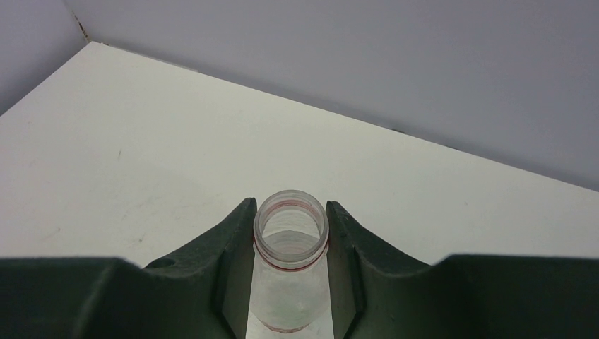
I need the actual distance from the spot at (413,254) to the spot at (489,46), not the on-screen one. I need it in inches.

Close to 9.9in.

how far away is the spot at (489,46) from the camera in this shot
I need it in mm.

About 338mm from the camera.

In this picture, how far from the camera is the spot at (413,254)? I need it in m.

I'd say 0.367m.

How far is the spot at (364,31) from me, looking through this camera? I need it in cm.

Roughly 37.1cm.

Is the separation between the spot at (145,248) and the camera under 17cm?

no

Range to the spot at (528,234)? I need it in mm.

About 394mm.

